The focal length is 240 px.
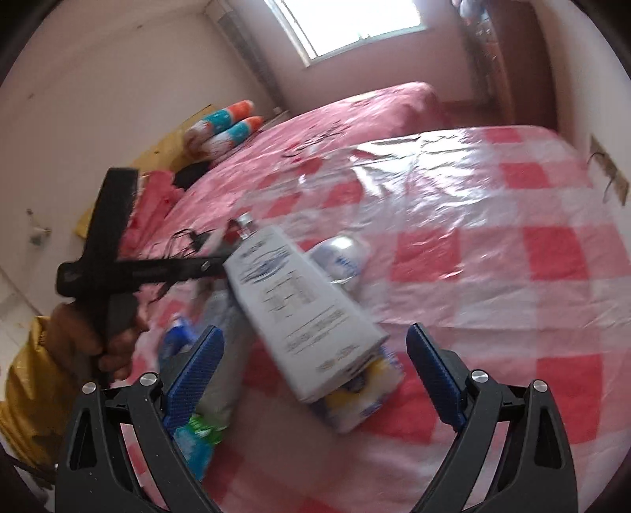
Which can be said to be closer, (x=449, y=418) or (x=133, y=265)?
(x=449, y=418)

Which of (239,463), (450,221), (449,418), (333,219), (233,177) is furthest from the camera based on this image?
(233,177)

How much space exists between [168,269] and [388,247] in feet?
0.592

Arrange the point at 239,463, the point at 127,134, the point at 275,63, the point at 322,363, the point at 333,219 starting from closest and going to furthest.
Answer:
the point at 322,363 < the point at 239,463 < the point at 333,219 < the point at 127,134 < the point at 275,63

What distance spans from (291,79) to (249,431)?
10.238 feet

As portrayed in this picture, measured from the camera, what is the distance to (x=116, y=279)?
135 millimetres

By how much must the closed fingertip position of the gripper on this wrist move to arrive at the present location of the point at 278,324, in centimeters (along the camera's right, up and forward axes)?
(-2.3, 0.2, 0.2)

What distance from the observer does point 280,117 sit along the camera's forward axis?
2.405 m

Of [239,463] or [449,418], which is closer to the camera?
[449,418]

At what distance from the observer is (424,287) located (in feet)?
0.542

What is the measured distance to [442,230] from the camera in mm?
191

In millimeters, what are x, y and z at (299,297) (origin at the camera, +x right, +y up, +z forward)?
(-10, -20, 138)

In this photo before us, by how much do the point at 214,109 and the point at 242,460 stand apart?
2.902 meters

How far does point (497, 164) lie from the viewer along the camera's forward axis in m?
0.207

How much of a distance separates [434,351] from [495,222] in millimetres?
150

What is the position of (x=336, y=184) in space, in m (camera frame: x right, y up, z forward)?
(0.027, 0.110, 0.335)

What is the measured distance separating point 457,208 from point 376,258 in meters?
0.094

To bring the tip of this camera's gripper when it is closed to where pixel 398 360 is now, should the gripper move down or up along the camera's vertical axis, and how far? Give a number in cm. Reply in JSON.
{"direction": "down", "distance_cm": 2.6}

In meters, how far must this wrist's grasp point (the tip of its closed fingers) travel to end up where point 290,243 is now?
0.069

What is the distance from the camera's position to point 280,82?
2.355m

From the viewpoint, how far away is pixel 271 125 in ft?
7.447

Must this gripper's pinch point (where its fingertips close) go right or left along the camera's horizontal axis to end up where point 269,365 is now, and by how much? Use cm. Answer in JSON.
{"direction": "left", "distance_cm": 4.1}

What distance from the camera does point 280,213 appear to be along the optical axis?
356mm

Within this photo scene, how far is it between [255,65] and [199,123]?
1302mm

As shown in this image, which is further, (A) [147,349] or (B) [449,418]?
(A) [147,349]

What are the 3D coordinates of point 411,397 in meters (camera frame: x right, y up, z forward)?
(0.055, -0.079, 0.119)

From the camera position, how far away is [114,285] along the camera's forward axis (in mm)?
140
